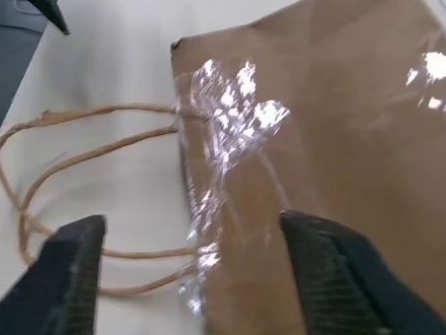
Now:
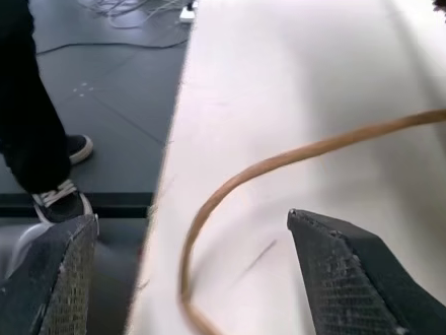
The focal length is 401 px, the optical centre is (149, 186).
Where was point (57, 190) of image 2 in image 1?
out of view
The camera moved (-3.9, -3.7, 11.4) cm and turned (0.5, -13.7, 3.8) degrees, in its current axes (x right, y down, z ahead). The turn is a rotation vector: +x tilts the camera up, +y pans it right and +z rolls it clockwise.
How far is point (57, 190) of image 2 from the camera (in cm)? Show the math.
Match in image 1: out of view, so can't triangulate
Depth ≈ 102.2 cm
